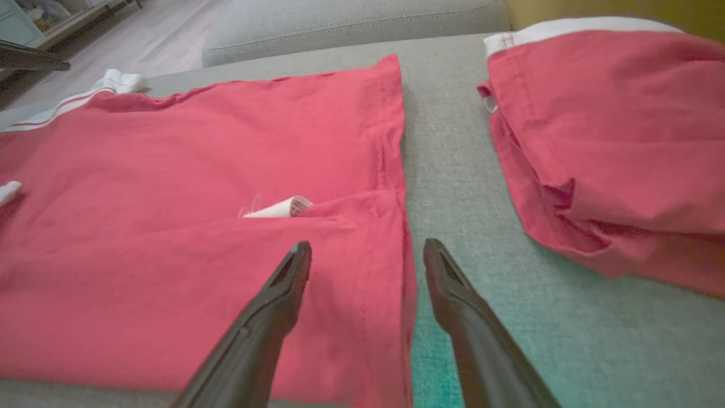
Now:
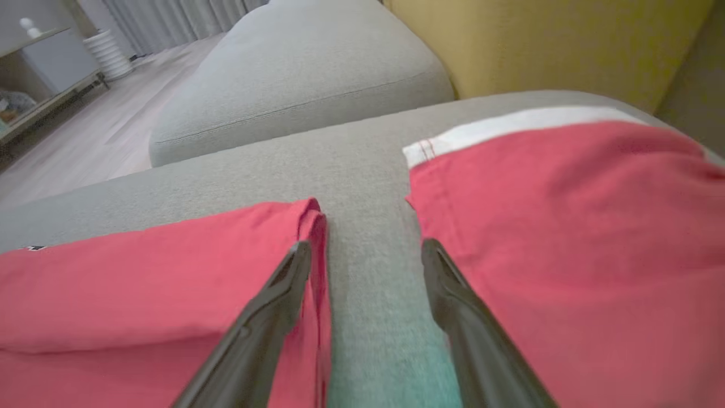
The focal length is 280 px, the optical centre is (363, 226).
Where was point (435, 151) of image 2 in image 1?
[514, 41]
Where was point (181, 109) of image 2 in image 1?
[236, 18]
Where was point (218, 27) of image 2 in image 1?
out of view
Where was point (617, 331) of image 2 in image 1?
[655, 165]
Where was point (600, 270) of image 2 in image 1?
[647, 131]
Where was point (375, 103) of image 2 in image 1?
[432, 32]
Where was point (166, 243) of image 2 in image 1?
[258, 107]
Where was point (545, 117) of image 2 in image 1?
[618, 22]
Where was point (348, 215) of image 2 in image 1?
[419, 101]
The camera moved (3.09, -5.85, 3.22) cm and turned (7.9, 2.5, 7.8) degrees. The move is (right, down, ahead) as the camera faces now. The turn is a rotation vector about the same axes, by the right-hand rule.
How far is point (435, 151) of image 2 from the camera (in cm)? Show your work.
Match in image 1: (514, 41)
Lens distortion: small
With the camera's turn undone = (514, 41) rotated by (-7.9, -2.5, -7.8) degrees = (466, 79)
Parallax in y = 79 - 151 = -72 px
Pixels from centre = 79 - 226 = -147 px
Depth = (focal length × move down - pixels from centre × move ahead) / parallax = (280 × (-5.85) - (-147) × 3.22) / (-72) = (-1638 - (-473.34)) / (-72) = -1164.66 / (-72) = 16.2 cm
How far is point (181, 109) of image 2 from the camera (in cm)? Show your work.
Match in image 1: (236, 18)
Lens distortion: small
With the camera's turn undone = (236, 18) rotated by (-7.9, -2.5, -7.8) degrees = (209, 87)
Parallax in x = 209 - 181 = 28 px
Pixels from centre = 209 - 363 = -154 px
Depth = (focal length × move right - pixels from centre × move ahead) / parallax = (280 × 3.09 - (-154) × 3.22) / 28 = (865.2 - (-495.88)) / 28 = 1361.08 / 28 = 48.6 cm
